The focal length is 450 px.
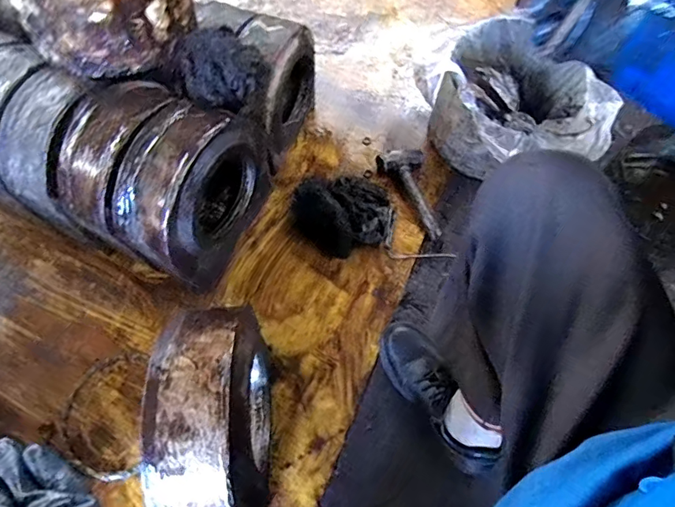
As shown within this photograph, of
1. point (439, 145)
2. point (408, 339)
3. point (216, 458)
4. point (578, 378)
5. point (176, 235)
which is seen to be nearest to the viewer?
point (578, 378)

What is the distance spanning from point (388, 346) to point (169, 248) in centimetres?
40.6

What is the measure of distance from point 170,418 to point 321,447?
332 mm

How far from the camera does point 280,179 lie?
100.4 centimetres

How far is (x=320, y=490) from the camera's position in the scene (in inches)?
28.81

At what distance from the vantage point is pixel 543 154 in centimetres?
45.8

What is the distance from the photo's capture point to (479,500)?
0.700 meters

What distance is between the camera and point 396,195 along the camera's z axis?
0.971 metres

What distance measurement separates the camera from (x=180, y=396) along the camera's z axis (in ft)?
1.684

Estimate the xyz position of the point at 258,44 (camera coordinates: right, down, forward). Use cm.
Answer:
(-14.1, -37.1, 79.9)

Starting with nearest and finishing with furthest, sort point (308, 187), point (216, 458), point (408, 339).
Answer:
point (216, 458)
point (408, 339)
point (308, 187)

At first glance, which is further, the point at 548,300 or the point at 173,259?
the point at 173,259

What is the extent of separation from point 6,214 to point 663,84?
1.149 metres

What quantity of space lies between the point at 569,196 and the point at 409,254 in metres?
0.500

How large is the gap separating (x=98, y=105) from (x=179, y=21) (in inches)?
7.95

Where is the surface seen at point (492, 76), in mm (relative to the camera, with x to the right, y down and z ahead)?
(351, -401, 1022)

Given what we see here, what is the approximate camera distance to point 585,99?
91.1 centimetres

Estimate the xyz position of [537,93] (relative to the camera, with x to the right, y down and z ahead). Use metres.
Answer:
(0.456, -0.365, 1.028)

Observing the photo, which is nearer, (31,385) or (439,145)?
(31,385)

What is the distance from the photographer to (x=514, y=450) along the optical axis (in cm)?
46.2

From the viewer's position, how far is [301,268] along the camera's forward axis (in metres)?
0.903

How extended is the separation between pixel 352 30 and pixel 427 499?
111.8 cm

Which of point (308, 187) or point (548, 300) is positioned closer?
point (548, 300)
